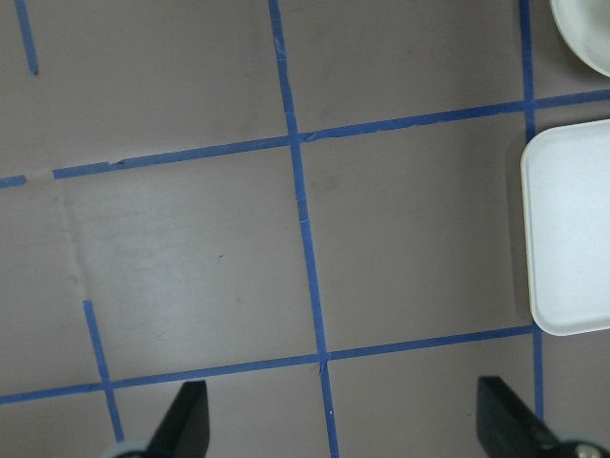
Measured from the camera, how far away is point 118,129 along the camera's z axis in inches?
17.66

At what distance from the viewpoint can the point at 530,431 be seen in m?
0.111

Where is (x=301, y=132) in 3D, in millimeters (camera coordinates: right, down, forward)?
(-5, -98, 449)

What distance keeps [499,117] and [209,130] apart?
0.293 m

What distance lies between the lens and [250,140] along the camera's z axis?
0.451 meters

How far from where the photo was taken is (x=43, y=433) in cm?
51.6

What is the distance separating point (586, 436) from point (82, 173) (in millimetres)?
639

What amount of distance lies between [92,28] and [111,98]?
0.222 ft

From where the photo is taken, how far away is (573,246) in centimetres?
47.0

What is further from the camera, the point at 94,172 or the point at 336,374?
the point at 336,374

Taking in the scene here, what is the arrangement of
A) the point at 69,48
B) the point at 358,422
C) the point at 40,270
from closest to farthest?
the point at 69,48
the point at 40,270
the point at 358,422

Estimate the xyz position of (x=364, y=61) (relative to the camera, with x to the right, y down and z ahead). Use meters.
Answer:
(0.056, -0.164, 0.435)

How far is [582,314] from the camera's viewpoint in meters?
0.484

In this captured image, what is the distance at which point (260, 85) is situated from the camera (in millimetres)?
440

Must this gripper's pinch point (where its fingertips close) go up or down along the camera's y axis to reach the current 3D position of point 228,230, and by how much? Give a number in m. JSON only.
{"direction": "up", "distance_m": 0.056}

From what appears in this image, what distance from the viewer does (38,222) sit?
0.467 meters

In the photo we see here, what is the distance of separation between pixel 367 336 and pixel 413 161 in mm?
196

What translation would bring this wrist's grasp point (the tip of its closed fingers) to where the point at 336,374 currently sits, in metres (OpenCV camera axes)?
(0.022, 0.106, 0.340)

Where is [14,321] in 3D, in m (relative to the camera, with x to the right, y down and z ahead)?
(-0.324, 0.102, 0.489)

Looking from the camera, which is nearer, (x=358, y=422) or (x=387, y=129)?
(x=387, y=129)

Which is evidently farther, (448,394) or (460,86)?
(448,394)

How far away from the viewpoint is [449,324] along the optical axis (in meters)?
0.489

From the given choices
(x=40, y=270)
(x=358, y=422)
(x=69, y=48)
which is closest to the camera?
(x=69, y=48)

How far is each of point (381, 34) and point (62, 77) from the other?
0.318 meters

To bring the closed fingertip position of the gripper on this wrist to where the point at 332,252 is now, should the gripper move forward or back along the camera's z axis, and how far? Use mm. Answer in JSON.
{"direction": "forward", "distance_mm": 313}

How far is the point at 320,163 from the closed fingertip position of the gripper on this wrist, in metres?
0.320

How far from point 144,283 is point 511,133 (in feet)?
1.361
